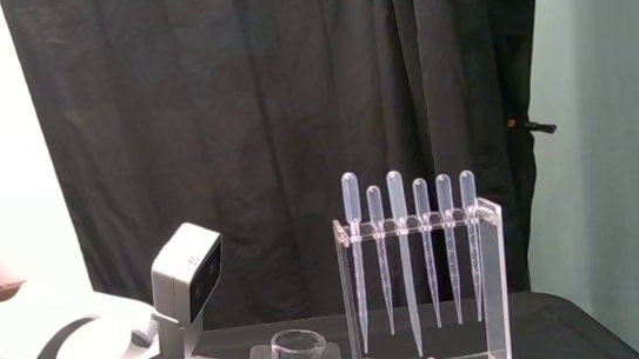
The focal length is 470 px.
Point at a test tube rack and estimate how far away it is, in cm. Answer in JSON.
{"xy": [478, 218], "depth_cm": 46.2}
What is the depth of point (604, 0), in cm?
87.6
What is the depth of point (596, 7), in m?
0.903
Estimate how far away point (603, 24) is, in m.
0.891
